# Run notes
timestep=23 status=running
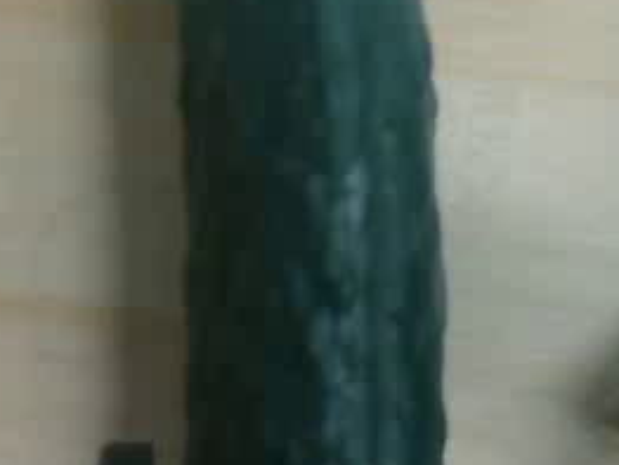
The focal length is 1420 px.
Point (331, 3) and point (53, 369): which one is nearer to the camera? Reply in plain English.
Looks like point (331, 3).
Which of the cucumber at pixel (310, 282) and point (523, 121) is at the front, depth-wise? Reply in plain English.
It's the cucumber at pixel (310, 282).
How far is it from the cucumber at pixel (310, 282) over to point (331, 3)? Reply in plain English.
I get 3.8 centimeters.
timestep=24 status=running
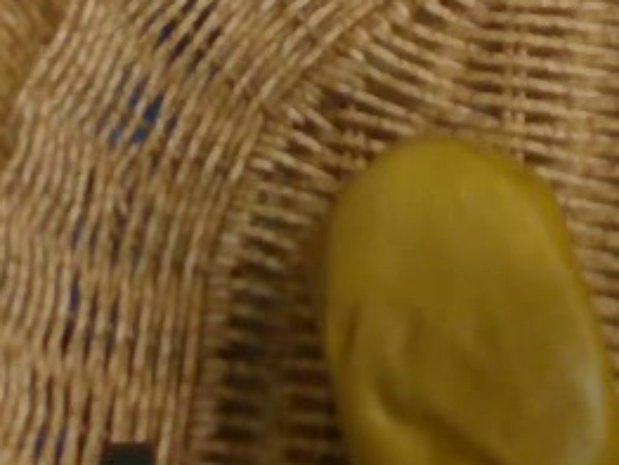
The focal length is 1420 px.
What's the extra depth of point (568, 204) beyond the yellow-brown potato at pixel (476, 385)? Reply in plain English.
It's 6.5 centimeters deeper.
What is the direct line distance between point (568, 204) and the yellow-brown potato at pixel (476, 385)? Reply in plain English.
approx 7.7 centimeters
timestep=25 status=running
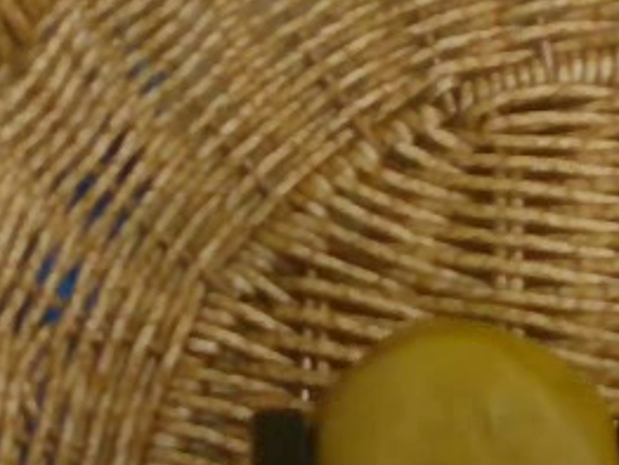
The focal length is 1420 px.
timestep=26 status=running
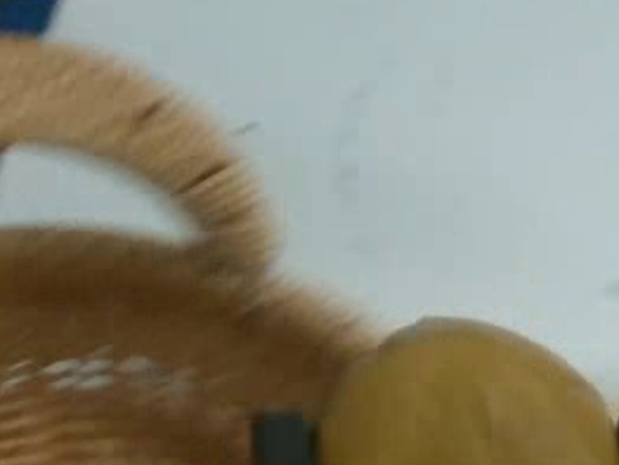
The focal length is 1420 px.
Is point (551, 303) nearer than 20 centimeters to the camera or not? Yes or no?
no
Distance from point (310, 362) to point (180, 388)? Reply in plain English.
They're about 4.6 centimeters apart.
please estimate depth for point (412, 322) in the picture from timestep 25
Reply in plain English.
24.9 centimeters from the camera.
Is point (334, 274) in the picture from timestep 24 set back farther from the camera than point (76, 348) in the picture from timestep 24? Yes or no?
no
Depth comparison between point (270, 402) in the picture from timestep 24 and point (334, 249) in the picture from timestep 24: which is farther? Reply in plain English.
Point (270, 402) in the picture from timestep 24 is more distant.
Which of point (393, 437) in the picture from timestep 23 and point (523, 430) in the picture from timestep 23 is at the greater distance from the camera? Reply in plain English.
I'd go with point (523, 430) in the picture from timestep 23.
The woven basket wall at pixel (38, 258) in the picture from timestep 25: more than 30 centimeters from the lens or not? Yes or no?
no
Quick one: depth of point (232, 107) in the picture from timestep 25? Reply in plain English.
Close to 25.0 centimeters.
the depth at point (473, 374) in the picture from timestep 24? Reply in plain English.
Its depth is about 23.6 centimeters.
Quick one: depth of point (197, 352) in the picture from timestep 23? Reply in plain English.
It's 19.8 centimeters away.
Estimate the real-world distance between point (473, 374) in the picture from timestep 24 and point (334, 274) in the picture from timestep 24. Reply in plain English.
Estimated: 2.9 centimeters.
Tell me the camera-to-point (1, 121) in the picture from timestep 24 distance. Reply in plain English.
26.3 centimeters from the camera.
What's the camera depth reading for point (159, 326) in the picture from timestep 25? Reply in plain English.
Point (159, 326) in the picture from timestep 25 sits about 24.7 centimeters away.
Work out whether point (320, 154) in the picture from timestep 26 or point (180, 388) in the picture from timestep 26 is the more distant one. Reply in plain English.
point (320, 154) in the picture from timestep 26
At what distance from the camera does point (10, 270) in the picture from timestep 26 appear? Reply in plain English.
It's about 32.8 centimeters away.
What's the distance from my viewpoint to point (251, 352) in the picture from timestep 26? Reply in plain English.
About 33.6 centimeters from the camera.
